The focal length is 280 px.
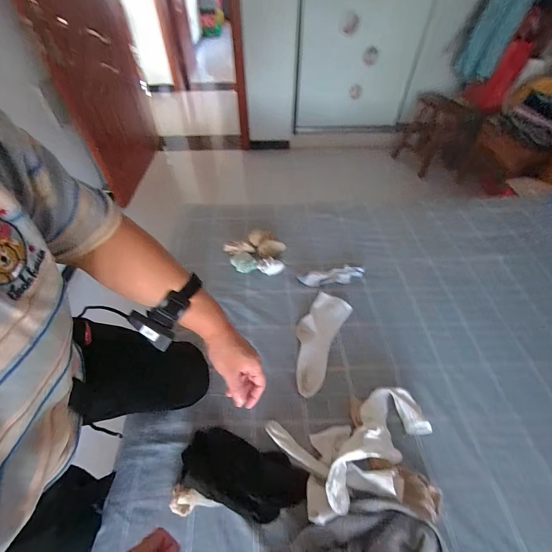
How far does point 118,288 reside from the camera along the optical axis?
377mm

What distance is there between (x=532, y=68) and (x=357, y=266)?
6.466ft

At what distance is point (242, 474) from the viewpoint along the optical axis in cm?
58.7

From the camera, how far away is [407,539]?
502mm

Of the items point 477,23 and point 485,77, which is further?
point 485,77

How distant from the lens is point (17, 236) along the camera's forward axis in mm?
205

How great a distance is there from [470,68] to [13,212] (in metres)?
2.783

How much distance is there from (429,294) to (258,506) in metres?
0.736

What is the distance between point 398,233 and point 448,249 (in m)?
0.177

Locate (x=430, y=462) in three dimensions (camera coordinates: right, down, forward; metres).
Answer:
(0.324, 0.390, 0.617)

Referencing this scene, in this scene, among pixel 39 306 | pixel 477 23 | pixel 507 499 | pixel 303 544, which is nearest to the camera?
pixel 39 306

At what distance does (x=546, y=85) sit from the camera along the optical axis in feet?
5.152

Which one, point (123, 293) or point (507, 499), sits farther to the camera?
point (507, 499)

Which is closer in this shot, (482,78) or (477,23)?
(477,23)

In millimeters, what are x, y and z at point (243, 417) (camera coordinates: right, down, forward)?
(-73, 320, 658)

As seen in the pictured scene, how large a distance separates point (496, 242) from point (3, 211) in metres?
1.281

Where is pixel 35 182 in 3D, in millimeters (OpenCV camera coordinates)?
(-197, -77, 227)

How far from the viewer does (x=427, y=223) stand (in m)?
1.127

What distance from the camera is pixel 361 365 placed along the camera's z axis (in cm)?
73.5

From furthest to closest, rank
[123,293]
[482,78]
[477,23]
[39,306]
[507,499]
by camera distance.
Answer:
[482,78], [477,23], [507,499], [123,293], [39,306]

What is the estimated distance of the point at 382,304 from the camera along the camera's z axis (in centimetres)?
86.2

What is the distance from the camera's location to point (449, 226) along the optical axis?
1095 mm

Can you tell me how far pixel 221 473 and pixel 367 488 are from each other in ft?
0.936
